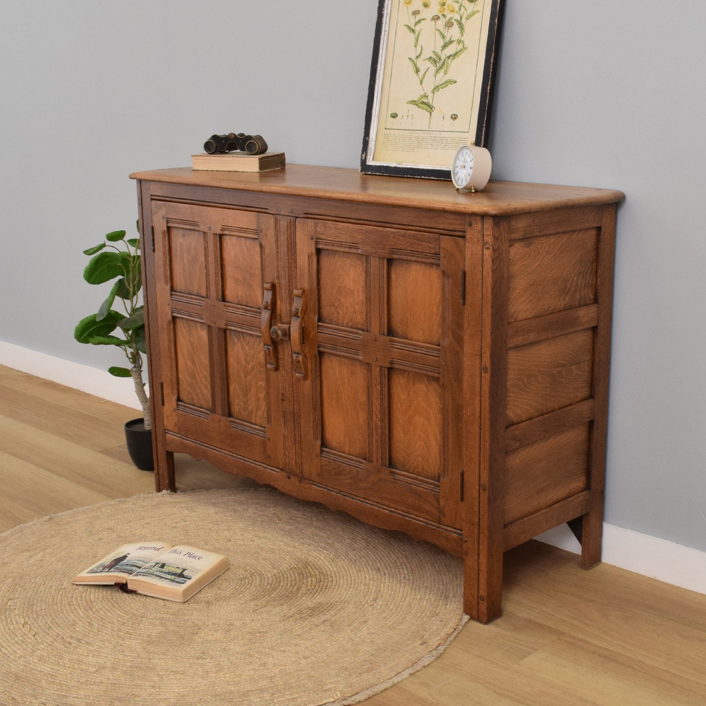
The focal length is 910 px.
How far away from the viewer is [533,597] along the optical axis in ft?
7.49

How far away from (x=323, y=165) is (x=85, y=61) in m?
1.40

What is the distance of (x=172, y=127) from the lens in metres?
3.47

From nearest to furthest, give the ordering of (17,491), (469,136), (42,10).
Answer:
(469,136), (17,491), (42,10)

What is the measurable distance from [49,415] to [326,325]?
6.10 ft

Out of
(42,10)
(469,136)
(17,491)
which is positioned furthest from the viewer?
(42,10)

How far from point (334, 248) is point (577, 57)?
780mm

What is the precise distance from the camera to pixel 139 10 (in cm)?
348

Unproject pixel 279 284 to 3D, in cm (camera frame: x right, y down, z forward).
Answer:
(-20, -19, 247)

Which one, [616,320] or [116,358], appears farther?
[116,358]

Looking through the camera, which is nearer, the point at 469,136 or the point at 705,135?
the point at 705,135

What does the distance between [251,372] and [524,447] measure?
855 mm

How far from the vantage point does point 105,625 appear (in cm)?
216

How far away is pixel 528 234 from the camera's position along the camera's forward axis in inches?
80.4

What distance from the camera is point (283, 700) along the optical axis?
1860 millimetres

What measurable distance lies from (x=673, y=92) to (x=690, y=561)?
1.16m

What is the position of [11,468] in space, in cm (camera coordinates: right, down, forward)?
(-120, 40, 319)

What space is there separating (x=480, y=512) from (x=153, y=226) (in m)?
1.39

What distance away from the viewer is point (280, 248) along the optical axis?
2443mm

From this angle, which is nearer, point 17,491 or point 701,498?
point 701,498

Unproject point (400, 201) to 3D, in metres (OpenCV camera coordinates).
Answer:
(0.11, -0.35, 2.09)

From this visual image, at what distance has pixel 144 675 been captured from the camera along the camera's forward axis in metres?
1.95

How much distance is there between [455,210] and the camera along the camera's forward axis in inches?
78.3
